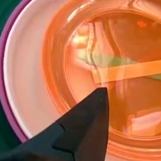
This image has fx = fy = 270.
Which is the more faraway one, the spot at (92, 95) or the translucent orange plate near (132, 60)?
the translucent orange plate near (132, 60)
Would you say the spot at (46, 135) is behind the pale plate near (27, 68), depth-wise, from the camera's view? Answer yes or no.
no
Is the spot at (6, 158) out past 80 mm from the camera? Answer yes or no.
no
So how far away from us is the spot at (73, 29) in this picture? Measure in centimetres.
roughly 21 cm
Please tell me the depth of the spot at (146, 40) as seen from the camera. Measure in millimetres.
roughly 228 mm
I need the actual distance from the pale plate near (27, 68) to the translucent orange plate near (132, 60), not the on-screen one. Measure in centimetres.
roughly 8 cm
